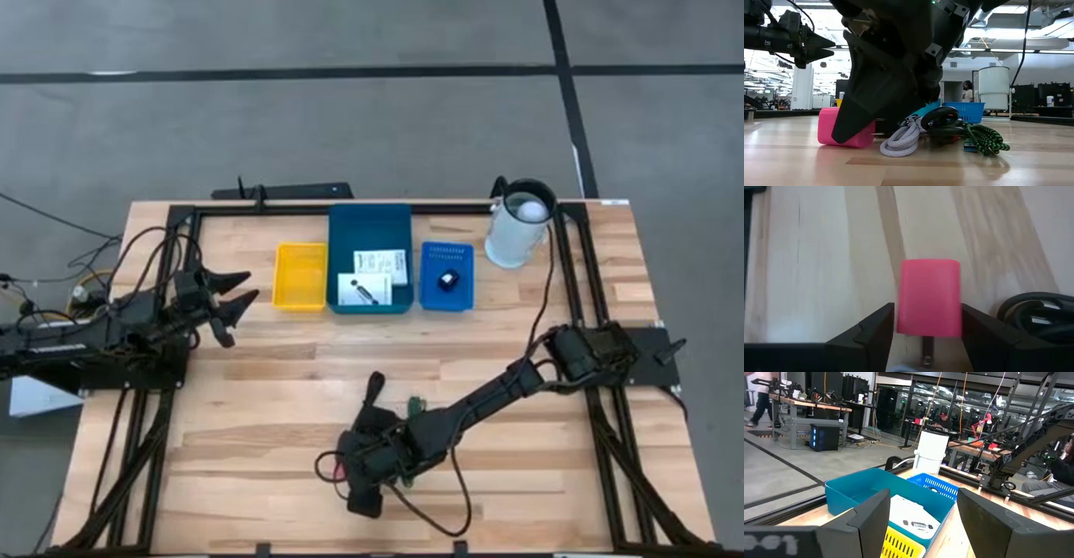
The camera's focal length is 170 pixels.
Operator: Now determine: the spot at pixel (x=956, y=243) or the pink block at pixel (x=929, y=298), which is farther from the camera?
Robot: spot at pixel (x=956, y=243)
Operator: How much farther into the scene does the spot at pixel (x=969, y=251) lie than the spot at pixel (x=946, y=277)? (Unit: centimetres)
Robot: 2.2
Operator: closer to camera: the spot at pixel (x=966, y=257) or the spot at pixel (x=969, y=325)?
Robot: spot at pixel (x=969, y=325)
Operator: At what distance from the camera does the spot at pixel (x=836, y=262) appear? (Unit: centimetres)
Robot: 13.2
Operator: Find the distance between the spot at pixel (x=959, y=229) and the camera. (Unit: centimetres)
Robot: 12.0
